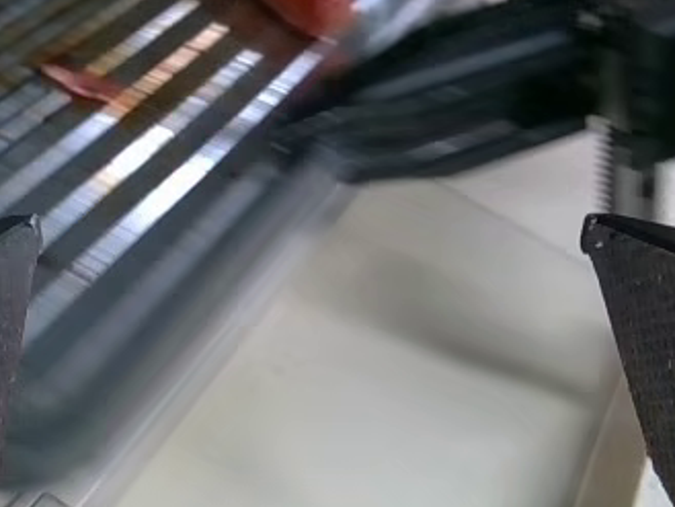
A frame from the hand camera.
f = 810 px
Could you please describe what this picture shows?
It is a blurry close-up of a dark-rimmed surface with shiny metallic stripes and some reddish items on it, beside a pale, smooth area, with a black mechanical-looking object at the upper right and dark gripper fingers at the edges.
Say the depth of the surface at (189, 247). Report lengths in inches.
Relative to the camera, the surface at (189, 247) sits at a depth of 7.3 inches.
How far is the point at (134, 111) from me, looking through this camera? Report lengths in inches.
From where the picture was taken, the point at (134, 111) is about 8.1 inches away.
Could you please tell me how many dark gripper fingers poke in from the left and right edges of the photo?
Two
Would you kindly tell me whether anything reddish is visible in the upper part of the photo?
Yes, there is.
